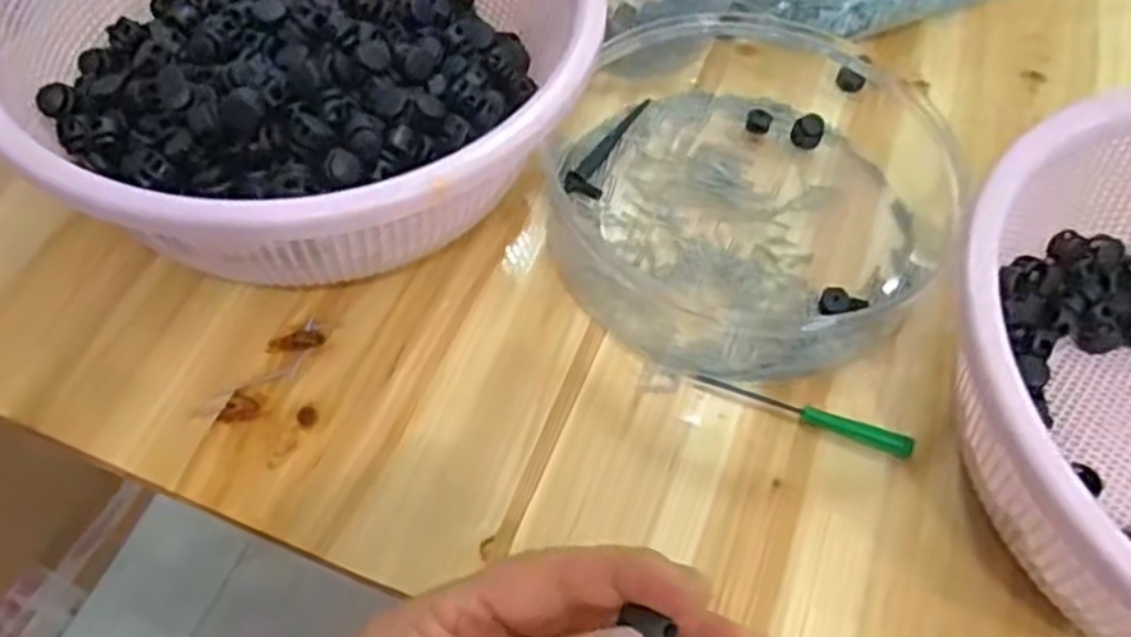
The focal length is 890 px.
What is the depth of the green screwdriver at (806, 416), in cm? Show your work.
Edges: (693, 377), (914, 451)
Actual size parallel to the image plane ≈ 10.5 cm
Apparent size = √((914 - 693)² + (451 - 377)²) = 233 px
Depth = focal length × actual size / apparent size = 890 × 10.5 / 233 = 40.1 cm
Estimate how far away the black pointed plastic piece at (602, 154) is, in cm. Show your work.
Edges: (647, 98), (594, 200)
Actual size parallel to the image plane ≈ 6.2 cm
Apparent size = √((647 - 594)² + (200 - 98)²) = 115 px
Depth = focal length × actual size / apparent size = 890 × 6.2 / 115 = 48.0 cm
